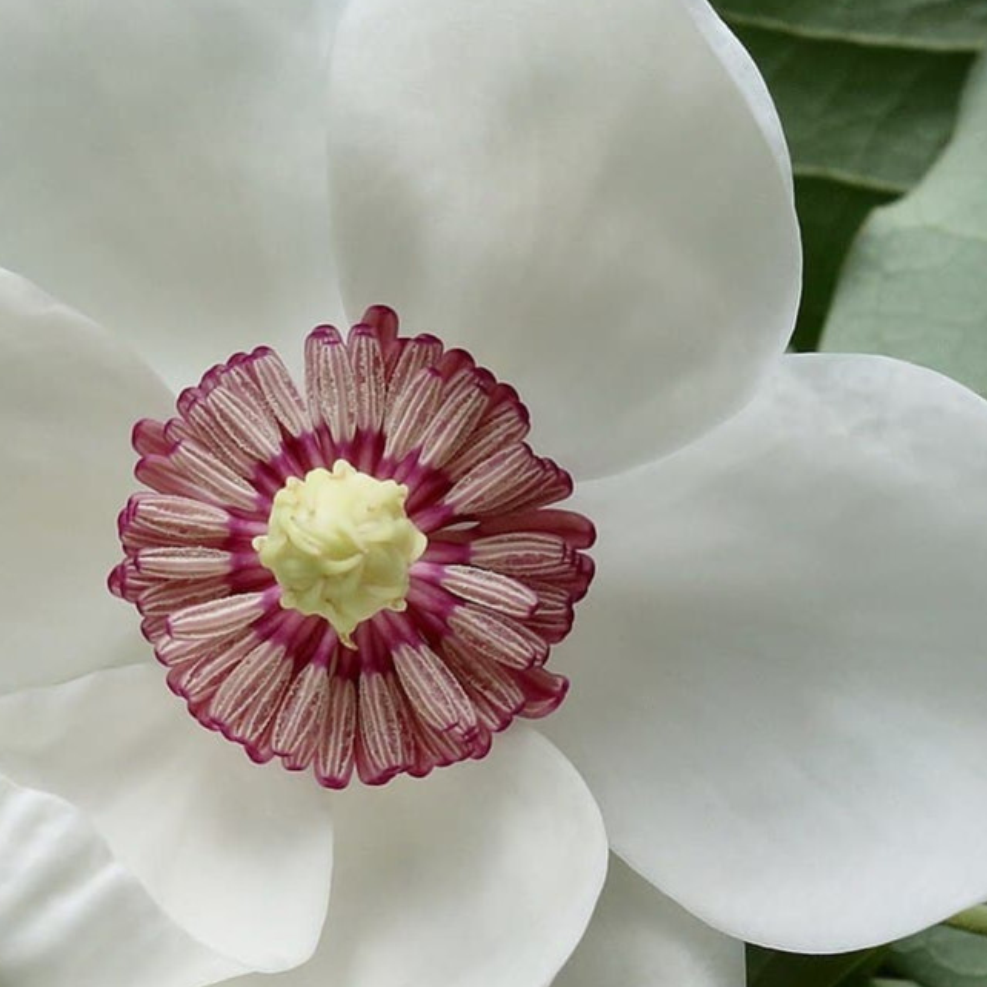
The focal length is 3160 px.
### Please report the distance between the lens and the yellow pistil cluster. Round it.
0.20 m

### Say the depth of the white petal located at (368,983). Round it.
0.19 m

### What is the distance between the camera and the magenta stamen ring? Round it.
0.20 m

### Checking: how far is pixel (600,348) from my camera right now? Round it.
0.20 m

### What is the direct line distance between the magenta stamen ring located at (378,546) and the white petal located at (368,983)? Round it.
0.03 m

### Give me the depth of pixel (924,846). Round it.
0.19 m

